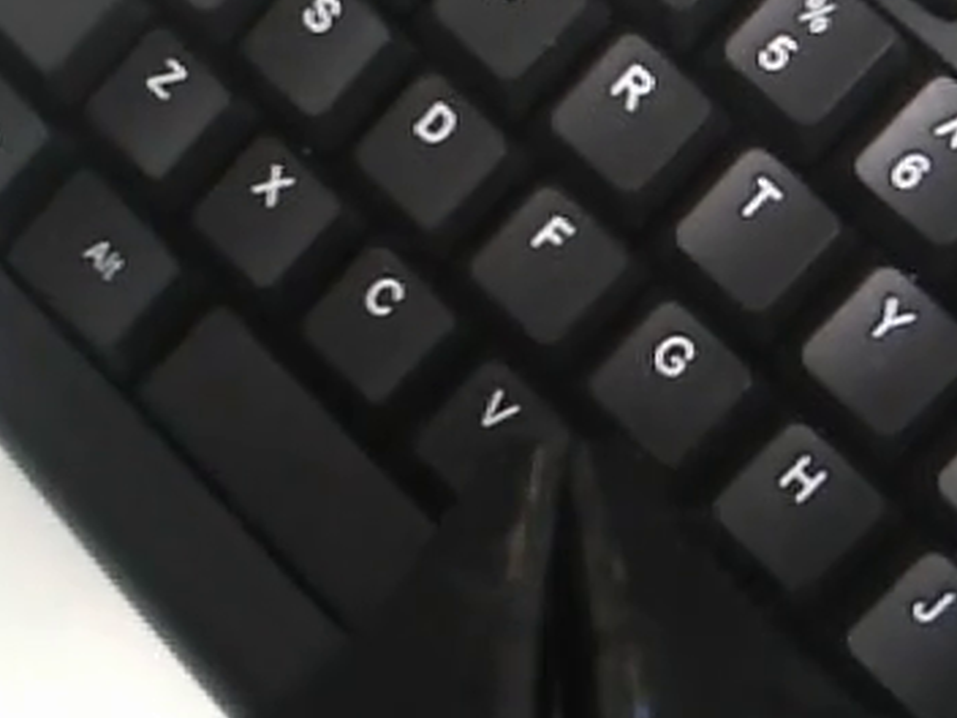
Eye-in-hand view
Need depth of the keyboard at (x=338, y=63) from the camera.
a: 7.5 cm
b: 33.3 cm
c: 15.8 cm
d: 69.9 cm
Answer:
c
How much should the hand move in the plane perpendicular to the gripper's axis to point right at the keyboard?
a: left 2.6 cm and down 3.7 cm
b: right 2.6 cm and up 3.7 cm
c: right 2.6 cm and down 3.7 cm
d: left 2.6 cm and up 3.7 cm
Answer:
d
